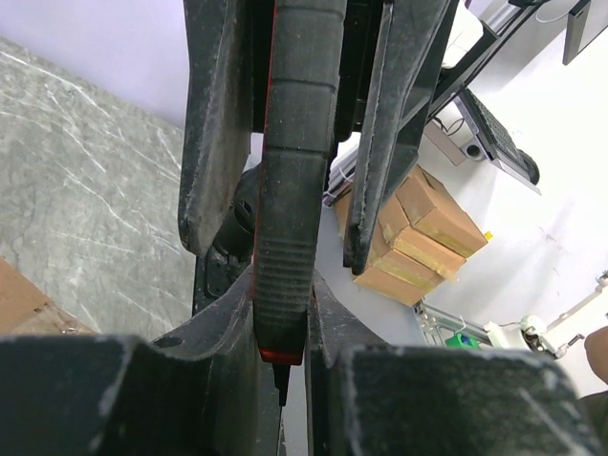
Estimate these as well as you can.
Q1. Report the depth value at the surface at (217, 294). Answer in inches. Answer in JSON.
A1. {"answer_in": 18.8}

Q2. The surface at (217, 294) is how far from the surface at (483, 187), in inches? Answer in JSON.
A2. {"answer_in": 35.7}

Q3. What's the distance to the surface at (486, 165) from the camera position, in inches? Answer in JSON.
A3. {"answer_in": 40.6}

